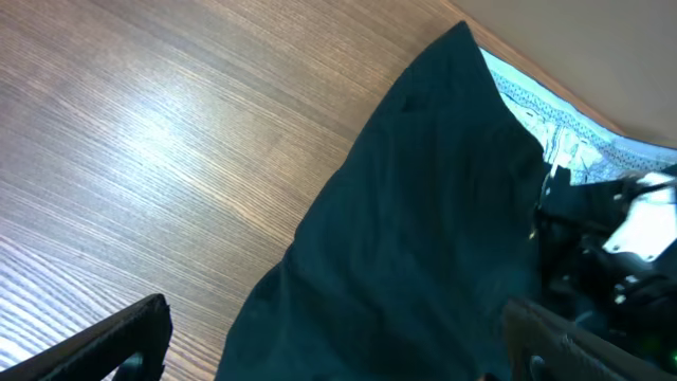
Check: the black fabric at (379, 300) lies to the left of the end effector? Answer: No
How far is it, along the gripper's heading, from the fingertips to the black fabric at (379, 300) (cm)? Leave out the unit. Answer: 19.0
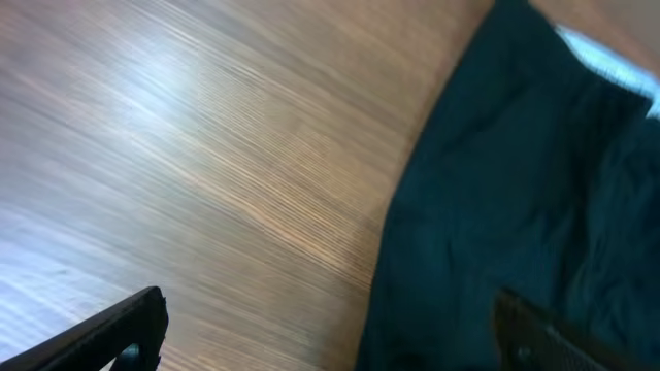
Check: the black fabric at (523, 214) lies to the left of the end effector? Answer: No
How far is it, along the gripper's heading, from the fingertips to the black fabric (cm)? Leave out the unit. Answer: 22.4
